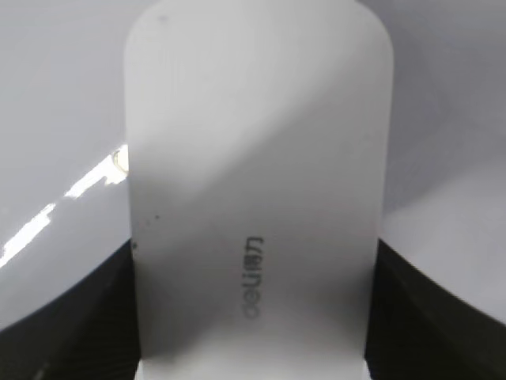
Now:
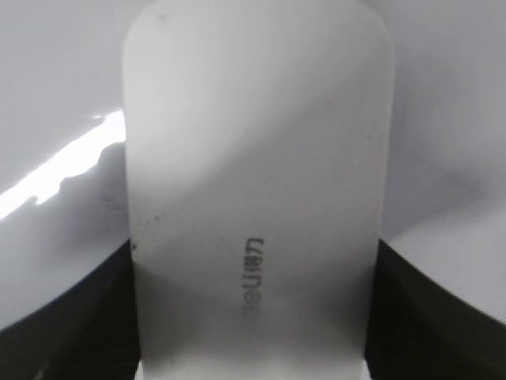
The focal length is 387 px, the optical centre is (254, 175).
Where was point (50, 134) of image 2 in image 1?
[89, 119]
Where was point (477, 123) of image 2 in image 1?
[472, 95]
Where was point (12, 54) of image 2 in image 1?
[57, 56]
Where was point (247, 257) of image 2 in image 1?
moved
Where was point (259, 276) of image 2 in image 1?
moved
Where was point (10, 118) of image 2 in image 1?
[59, 107]
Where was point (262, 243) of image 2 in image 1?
moved
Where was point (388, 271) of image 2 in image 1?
on the gripper
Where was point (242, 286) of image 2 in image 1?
moved
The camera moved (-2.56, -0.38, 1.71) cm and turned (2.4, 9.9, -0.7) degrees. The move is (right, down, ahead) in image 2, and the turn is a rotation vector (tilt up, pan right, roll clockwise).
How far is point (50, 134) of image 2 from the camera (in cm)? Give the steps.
Match in image 1: (89, 119)
Lens distortion: small
With the camera's turn undone = (89, 119) rotated by (-2.4, -9.9, 0.7) degrees = (5, 128)
Disparity in x = 5 - 50 = -45 px
Pixels from centre = 5 - 254 = -249 px
Depth = (focal length × move right - pixels from centre × move ahead) / disparity = (387 × (-2.56) - (-249) × 1.71) / (-45) = (-990.72 - (-425.79)) / (-45) = -564.93 / (-45) = 12.6 cm
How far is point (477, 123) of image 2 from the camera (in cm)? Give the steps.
Match in image 1: (472, 95)
Lens distortion: small
With the camera's turn undone = (472, 95) rotated by (-2.4, -9.9, 0.7) degrees = (391, 119)
Disparity in x = 391 - 477 = -86 px
Pixels from centre = 391 - 254 = 137 px
Depth = (focal length × move right - pixels from centre × move ahead) / disparity = (387 × (-2.56) - 137 × 1.71) / (-86) = (-990.72 - 234.27) / (-86) = -1224.99 / (-86) = 14.2 cm
